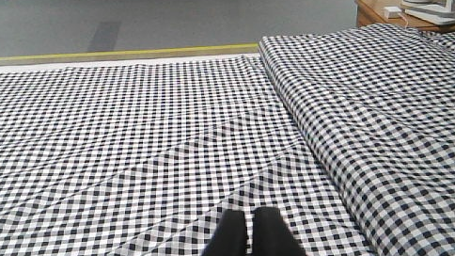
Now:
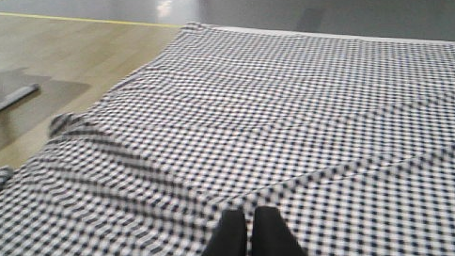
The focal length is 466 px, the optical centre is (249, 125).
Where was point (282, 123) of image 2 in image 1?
[35, 205]
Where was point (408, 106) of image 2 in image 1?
[194, 145]
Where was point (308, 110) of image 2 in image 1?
[73, 175]
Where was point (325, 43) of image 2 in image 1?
[101, 74]
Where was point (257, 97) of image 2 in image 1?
[3, 169]
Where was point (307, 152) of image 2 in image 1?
[67, 244]
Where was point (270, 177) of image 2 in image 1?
out of view
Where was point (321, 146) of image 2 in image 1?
[87, 228]
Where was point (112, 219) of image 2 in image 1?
out of view
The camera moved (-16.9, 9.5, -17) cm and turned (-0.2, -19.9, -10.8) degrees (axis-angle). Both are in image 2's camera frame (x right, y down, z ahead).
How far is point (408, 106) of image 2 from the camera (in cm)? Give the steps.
Same point in image 1: (194, 145)
Lens distortion: small
With the camera's turn undone = (194, 145) rotated by (0.2, 19.9, 10.8) degrees = (354, 148)
Parallax in x = 354 - 408 = -54 px
Pixels from centre = 354 - 249 = 105 px
Depth = (focal length × move right - pixels from centre × move ahead) / parallax = (466 × (-16.9) - 105 × (-17)) / (-54) = (-7875.4 - (-1785)) / (-54) = -6090.4 / (-54) = 112.8 cm
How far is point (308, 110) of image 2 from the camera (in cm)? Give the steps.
Same point in image 1: (73, 175)
Lens distortion: small
With the camera's turn undone = (73, 175) rotated by (0.2, 19.9, 10.8) degrees = (236, 153)
Parallax in x = 236 - 308 = -72 px
Pixels from centre = 236 - 249 = -13 px
Depth = (focal length × move right - pixels from centre × move ahead) / parallax = (466 × (-16.9) - (-13) × (-17)) / (-72) = (-7875.4 - 221) / (-72) = -8096.4 / (-72) = 112.4 cm
